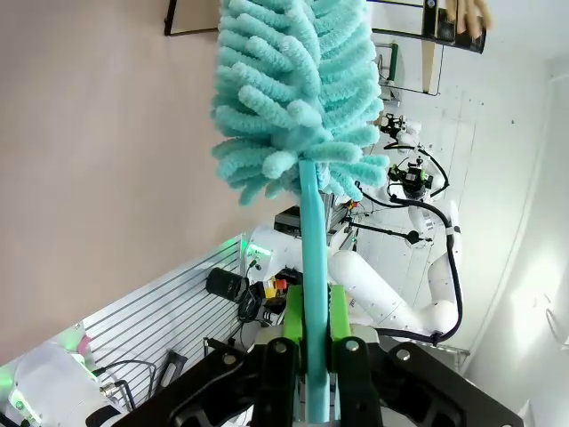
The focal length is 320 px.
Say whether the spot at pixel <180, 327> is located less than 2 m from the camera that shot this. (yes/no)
Yes
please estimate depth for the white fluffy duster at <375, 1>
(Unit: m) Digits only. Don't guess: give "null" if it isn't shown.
null
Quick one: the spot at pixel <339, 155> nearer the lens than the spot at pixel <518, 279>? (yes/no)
Yes
